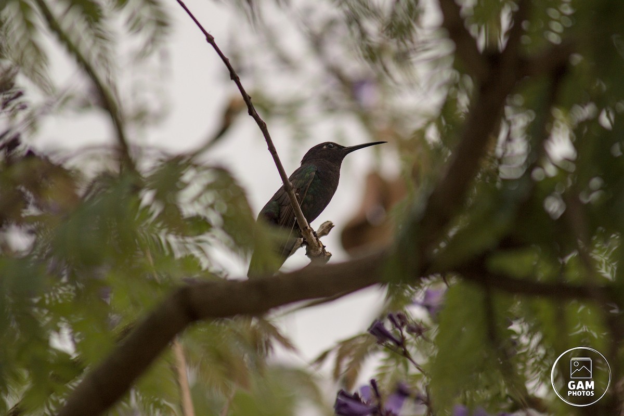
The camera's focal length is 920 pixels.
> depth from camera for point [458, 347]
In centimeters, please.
Roughly 25.9 centimeters.
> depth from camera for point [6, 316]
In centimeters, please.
Roughly 28.1 centimeters.
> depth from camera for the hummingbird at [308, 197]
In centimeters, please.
Roughly 63.6 centimeters.
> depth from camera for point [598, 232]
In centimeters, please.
Roughly 24.6 centimeters.
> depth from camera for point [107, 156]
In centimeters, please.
Roughly 32.2 centimeters.
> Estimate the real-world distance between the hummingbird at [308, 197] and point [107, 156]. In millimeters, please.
Roughly 322 millimeters.
